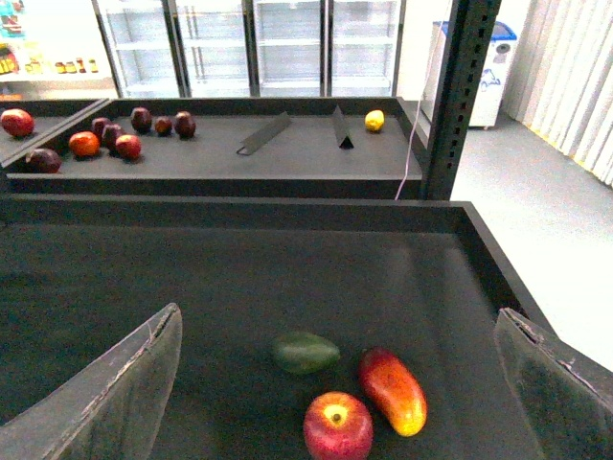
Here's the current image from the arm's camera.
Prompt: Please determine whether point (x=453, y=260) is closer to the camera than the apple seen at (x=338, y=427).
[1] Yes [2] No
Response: [2] No

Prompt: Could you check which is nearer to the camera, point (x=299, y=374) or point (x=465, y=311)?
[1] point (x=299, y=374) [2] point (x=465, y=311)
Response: [1] point (x=299, y=374)

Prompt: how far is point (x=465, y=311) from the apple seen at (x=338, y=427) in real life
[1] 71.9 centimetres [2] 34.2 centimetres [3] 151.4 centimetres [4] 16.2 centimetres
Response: [2] 34.2 centimetres

